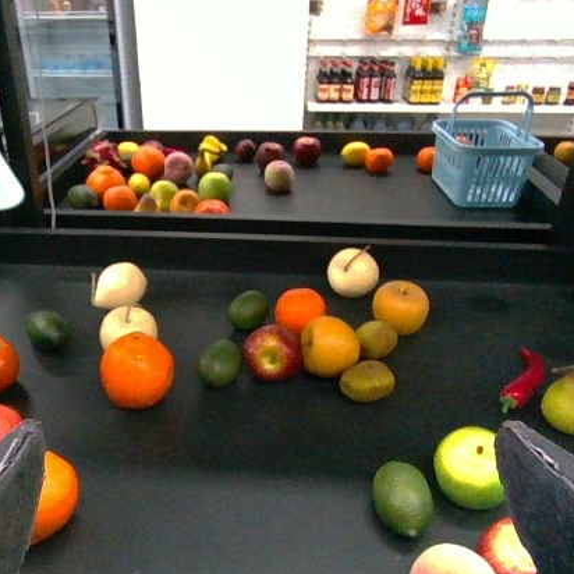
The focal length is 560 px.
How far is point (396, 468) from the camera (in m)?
0.595
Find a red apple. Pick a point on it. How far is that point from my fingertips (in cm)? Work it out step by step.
Where the fingertips would meet: at (263, 442), depth: about 10.0 cm
Red apple: at (272, 351), depth: about 76.6 cm
Ahead = object depth - fingertip depth = 76.6 - 10.0 = 66.6 cm
Right of the fingertips: about 6.4 cm
Down from the fingertips: about 2.5 cm
Total distance = sqrt(ahead^2 + right^2 + down^2) = sqrt(66.6^2 + 6.4^2 + 2.5^2) = 67.0 cm
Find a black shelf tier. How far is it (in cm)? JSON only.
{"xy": [208, 505], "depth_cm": 60.7}
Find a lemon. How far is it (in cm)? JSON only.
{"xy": [330, 346], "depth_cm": 77.2}
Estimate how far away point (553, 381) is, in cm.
78.6
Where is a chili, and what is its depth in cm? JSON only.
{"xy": [524, 381], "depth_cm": 75.4}
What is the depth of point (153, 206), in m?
1.257
